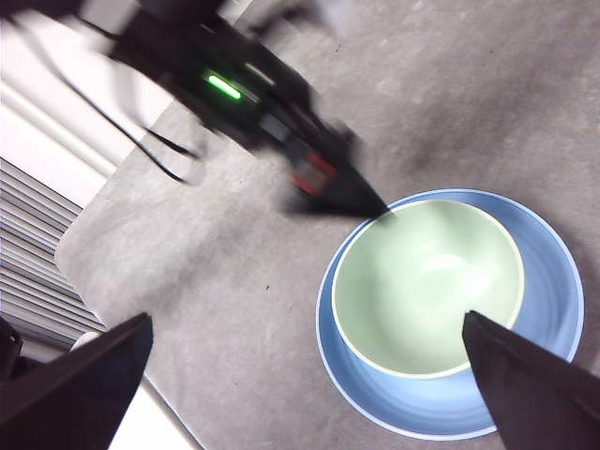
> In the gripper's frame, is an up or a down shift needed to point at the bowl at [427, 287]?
Down
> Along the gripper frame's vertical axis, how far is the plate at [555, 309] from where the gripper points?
Down by 9 centimeters
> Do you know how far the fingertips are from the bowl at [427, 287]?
Approximately 25 centimeters
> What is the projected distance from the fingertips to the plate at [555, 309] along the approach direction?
Approximately 15 centimeters
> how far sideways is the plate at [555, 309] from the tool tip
Right by 17 centimeters
